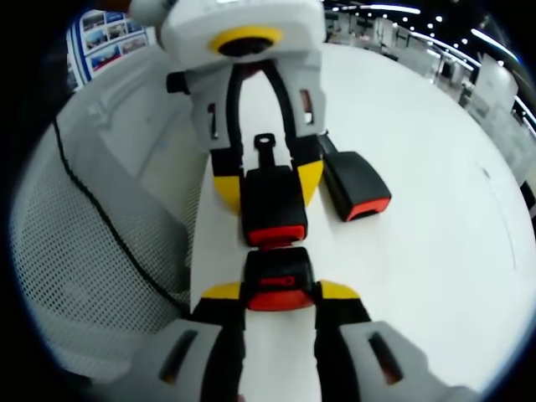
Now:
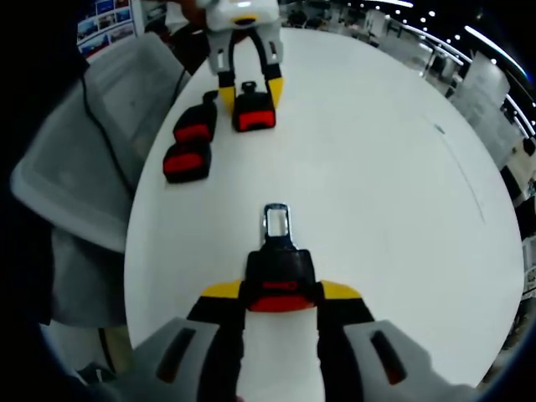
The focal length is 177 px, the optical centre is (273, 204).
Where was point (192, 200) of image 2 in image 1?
[292, 332]
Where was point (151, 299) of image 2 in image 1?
out of view
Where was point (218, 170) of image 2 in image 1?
hidden
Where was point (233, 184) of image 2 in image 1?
hidden
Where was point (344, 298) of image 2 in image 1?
on the gripper
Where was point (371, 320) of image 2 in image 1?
on the gripper
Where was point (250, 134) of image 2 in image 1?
[351, 224]
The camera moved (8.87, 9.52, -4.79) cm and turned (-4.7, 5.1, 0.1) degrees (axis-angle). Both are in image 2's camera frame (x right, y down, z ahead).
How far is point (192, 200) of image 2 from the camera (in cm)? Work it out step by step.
Match in image 1: (292, 332)
Lens distortion: too large to triangulate
Depth by eye ≈ 16.9 cm
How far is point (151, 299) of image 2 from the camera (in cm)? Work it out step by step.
Match in image 1: out of view, so can't triangulate
Depth by eye ≈ 12.1 cm
